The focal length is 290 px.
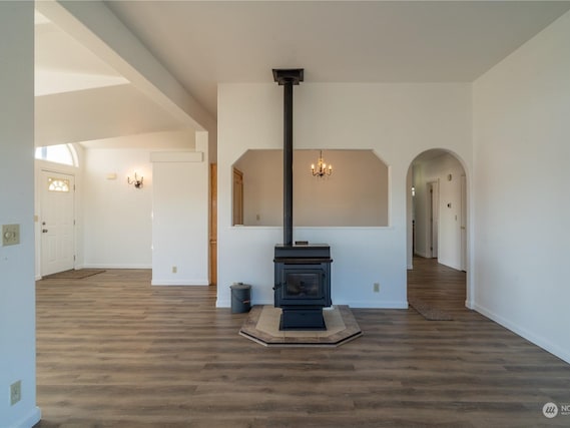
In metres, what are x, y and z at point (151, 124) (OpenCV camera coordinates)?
(-2.25, -1.51, 5.03)

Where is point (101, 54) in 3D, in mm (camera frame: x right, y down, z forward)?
(-1638, -1429, 2676)

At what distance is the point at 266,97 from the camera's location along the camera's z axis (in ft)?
12.9

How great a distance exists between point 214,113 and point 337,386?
4.70 metres

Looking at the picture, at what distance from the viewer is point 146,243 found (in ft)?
21.9

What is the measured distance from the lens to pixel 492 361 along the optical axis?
247 cm

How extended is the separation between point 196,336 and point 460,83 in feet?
14.9

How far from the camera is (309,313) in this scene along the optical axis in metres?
3.15

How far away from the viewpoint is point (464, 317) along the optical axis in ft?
11.5

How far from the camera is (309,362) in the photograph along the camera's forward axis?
2524 mm

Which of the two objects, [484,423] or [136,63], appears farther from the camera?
[136,63]

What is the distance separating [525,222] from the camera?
2914mm

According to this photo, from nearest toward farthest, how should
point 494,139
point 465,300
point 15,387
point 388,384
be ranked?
point 15,387 < point 388,384 < point 494,139 < point 465,300

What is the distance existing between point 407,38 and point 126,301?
16.0 ft

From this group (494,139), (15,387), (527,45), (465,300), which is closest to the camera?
(15,387)

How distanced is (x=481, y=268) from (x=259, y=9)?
152 inches

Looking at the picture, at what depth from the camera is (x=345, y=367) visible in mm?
2426

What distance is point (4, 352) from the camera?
1640 millimetres

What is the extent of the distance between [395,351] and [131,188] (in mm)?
6340

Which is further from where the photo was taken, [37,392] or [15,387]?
[37,392]

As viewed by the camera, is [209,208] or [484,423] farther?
[209,208]

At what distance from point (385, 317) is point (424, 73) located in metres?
3.07

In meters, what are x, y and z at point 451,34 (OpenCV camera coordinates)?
(1.61, -1.73, 2.73)
